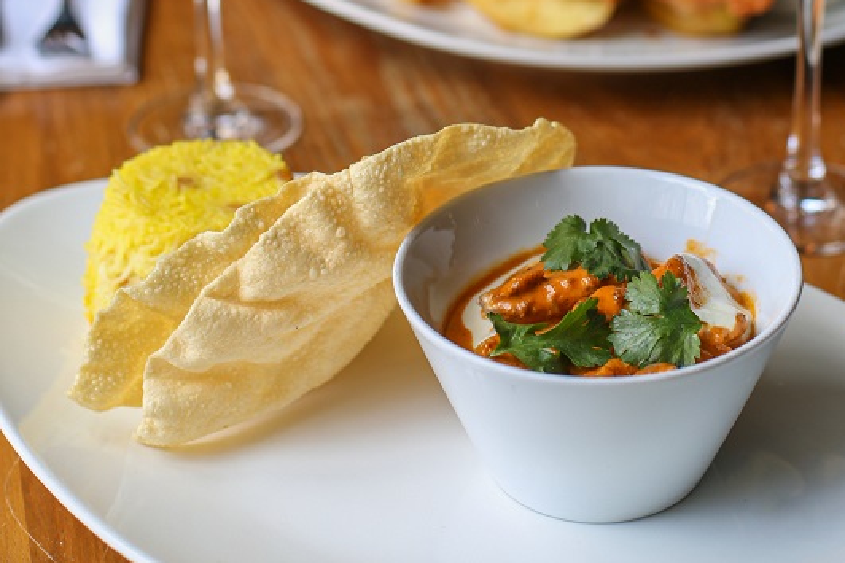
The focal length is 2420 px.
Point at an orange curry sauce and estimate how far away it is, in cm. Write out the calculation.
Location: (559, 301)
Edges: (457, 298), (753, 317)
Size in pixels = sqrt((753 - 457)^2 + (317 - 298)^2) = 297 px
Actual size ≈ 8.9 cm
Depth = focal length * actual size / size in pixels = 2420 * 8.9 / 297 = 72.5 cm
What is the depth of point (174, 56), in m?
1.083
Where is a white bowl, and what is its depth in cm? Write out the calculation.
Location: (595, 414)
Edges: (443, 385), (799, 280)
Size in pixels = sqrt((799 - 443)^2 + (385 - 280)^2) = 371 px
Actual size ≈ 10.8 cm
Depth = focal length * actual size / size in pixels = 2420 * 10.8 / 371 = 70.4 cm
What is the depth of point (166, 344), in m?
0.721
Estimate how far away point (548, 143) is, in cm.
77.1
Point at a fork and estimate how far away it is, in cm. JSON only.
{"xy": [67, 19], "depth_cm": 108.2}
